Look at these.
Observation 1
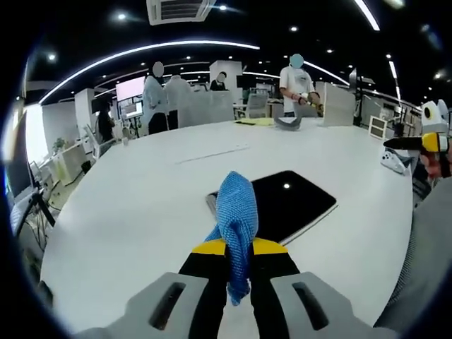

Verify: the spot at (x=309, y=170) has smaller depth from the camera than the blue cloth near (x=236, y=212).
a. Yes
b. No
b
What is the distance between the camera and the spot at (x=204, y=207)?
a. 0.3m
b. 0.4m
a
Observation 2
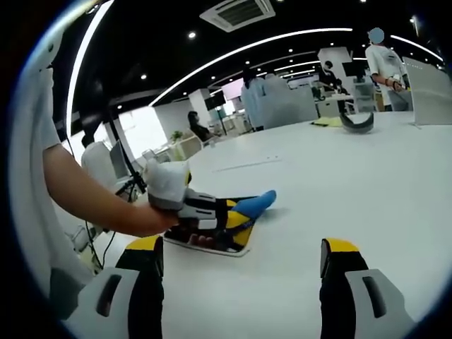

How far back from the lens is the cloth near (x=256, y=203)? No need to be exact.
0.3m
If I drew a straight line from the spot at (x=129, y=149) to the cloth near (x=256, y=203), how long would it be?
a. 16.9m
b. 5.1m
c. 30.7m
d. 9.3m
b
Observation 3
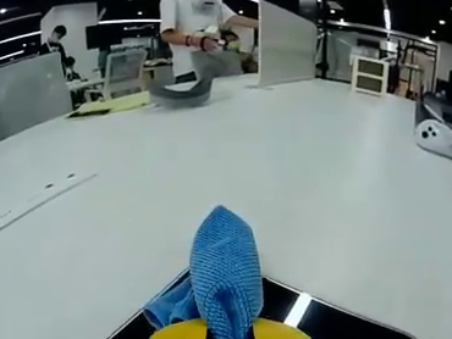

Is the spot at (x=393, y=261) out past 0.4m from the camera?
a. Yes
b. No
b
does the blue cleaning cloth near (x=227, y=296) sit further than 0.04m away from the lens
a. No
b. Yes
b
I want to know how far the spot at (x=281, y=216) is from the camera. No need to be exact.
0.2m
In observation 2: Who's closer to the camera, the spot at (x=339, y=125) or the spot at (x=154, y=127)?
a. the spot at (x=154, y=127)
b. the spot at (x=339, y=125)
b
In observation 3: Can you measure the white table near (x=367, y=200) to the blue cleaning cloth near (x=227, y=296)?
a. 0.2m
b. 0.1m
a
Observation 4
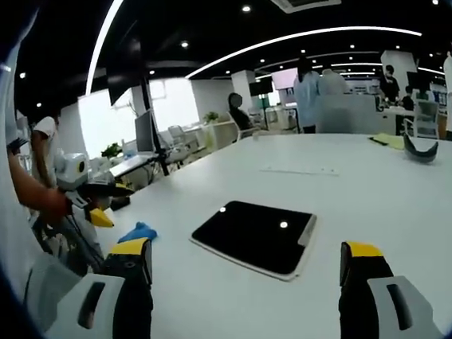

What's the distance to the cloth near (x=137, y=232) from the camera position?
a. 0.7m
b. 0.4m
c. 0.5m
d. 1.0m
b
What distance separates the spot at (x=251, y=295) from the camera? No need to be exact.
0.2m
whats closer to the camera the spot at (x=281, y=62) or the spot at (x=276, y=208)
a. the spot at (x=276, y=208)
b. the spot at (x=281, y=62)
a
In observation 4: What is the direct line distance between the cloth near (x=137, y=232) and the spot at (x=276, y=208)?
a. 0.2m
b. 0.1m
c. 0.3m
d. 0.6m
c
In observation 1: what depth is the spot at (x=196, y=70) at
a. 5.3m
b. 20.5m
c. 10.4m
a
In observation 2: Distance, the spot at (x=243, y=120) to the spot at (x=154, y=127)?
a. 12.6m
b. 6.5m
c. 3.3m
c
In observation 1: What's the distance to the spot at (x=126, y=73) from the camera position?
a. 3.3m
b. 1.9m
a
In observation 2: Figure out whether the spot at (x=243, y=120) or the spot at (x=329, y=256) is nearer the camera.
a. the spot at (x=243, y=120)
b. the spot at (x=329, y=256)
b
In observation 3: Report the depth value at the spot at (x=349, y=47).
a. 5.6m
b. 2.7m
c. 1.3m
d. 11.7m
a
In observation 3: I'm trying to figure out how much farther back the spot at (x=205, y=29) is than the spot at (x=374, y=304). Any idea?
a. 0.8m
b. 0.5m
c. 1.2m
c
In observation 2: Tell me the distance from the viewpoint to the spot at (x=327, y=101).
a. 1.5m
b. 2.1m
b
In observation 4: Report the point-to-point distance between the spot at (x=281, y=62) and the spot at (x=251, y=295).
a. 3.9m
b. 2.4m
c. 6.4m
c
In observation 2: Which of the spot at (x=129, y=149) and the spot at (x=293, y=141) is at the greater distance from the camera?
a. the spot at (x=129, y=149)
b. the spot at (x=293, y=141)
a
